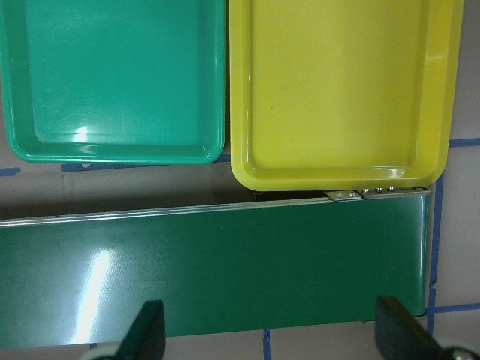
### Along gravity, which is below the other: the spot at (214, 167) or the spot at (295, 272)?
spot at (214, 167)

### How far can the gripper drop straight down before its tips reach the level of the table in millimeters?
297

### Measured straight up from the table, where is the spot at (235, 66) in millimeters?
30

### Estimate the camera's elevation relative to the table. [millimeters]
442

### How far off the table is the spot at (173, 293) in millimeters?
71

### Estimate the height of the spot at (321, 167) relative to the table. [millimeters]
0

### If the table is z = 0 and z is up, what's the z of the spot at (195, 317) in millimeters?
72

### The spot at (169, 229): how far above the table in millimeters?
71

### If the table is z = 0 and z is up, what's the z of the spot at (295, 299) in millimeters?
72

